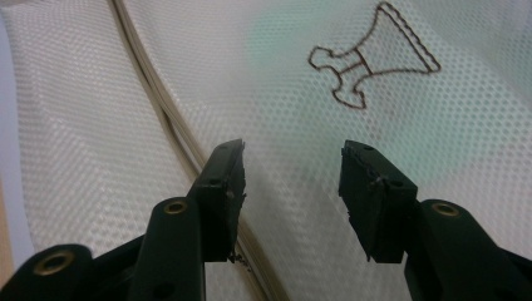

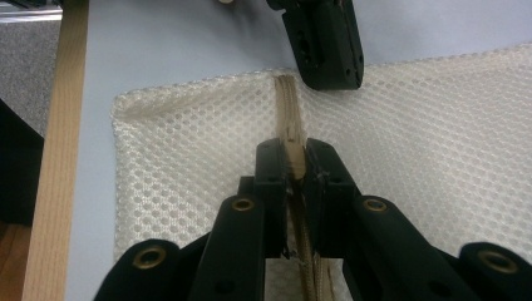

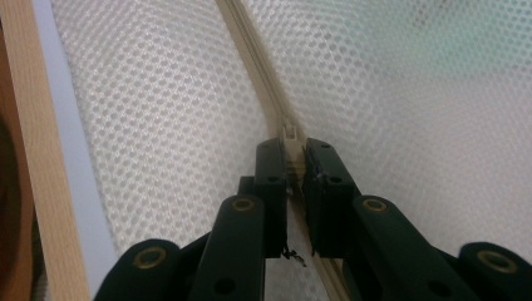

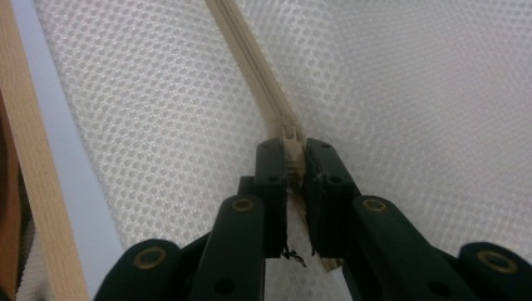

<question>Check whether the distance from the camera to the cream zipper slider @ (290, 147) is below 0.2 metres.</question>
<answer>Yes</answer>
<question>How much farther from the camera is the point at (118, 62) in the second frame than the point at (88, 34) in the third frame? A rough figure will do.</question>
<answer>0.02 metres</answer>
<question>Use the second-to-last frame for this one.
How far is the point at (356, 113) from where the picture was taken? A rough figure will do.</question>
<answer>0.11 metres</answer>
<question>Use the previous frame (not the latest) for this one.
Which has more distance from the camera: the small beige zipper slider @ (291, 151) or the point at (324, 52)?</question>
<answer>The point at (324, 52)</answer>
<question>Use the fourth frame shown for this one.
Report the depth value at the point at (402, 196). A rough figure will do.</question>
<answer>0.10 metres</answer>
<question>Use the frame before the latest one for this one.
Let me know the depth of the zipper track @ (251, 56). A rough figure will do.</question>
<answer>0.12 metres</answer>
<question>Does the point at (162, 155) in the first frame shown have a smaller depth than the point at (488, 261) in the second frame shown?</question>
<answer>No</answer>
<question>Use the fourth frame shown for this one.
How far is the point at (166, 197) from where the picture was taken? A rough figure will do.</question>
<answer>0.10 metres</answer>
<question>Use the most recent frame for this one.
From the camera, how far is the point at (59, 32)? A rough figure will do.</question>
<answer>0.12 metres</answer>
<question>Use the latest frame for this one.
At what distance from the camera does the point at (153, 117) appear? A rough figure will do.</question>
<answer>0.11 metres</answer>
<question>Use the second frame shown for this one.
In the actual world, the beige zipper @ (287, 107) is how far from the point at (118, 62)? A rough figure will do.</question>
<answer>0.09 metres</answer>
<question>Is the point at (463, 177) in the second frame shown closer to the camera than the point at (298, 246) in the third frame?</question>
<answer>No</answer>
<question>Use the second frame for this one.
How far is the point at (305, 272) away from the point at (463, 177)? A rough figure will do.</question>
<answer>0.09 metres</answer>
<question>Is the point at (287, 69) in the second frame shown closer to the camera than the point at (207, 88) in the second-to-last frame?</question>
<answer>No</answer>
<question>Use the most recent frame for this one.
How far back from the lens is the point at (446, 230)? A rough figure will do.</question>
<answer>0.10 metres</answer>
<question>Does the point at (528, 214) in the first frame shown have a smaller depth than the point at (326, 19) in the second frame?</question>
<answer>No</answer>
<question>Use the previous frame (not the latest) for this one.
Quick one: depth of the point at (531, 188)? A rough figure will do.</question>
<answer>0.13 metres</answer>
